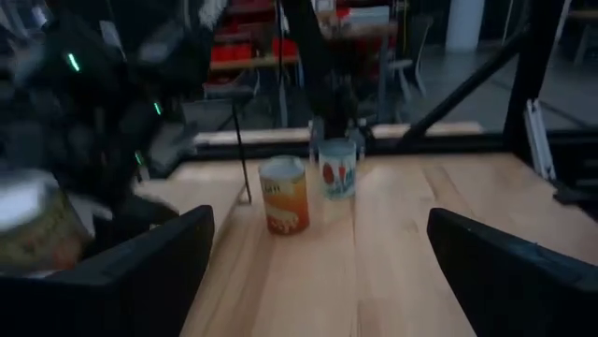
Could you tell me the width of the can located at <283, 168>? 0.061 m
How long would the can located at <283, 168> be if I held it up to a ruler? 0.115 m
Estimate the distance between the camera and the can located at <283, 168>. 0.430 m
